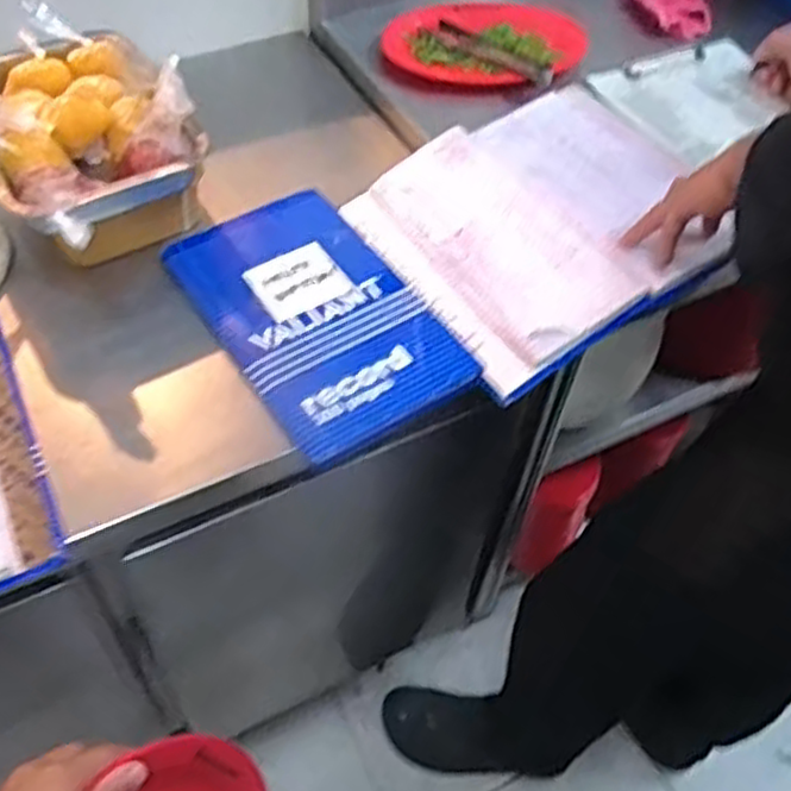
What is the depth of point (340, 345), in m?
0.770
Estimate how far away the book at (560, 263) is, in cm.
83.4
